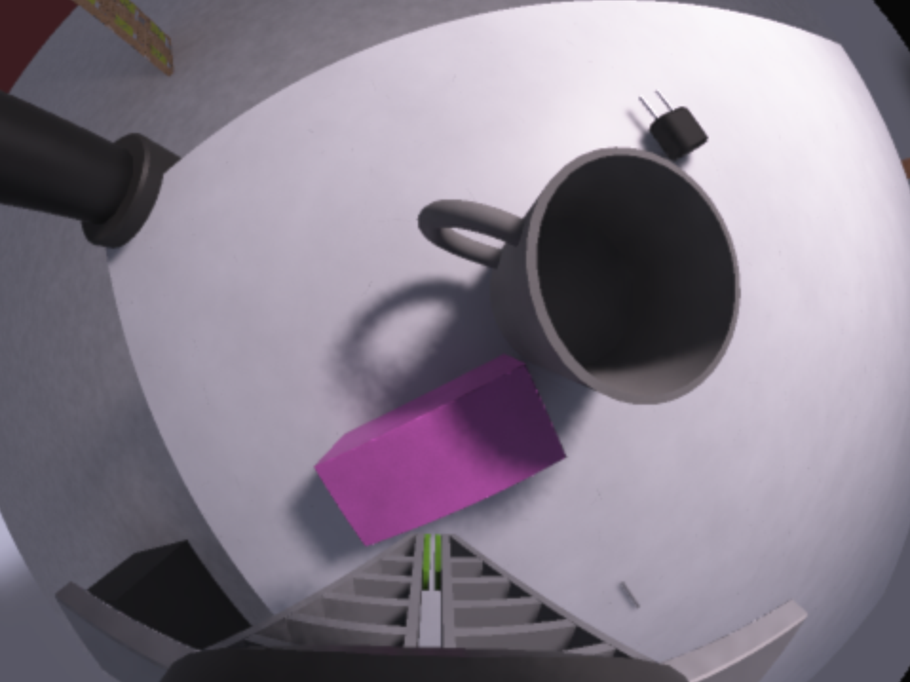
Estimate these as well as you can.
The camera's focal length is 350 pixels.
Please estimate how far the plug lies ahead of the gripper tips along its pointing axis. Answer in mm. Leave out the unit. 83
To grab the plug, do I steer left or right? right
Robot, how far forward along the gripper's pointing direction is the block from your fingertips? Answer in mm. Leave out the unit. 54
Where does the mug sit laterally compared with the fingertips? Answer in mm. 93 to the right
Are my fingertips within 200 millimetres of the spot at (819, 373)? Reply YES or NO. NO.
Is the spot at (774, 151) positioned less than 200 millimetres from the arm's fingertips? Reply YES or NO. NO.
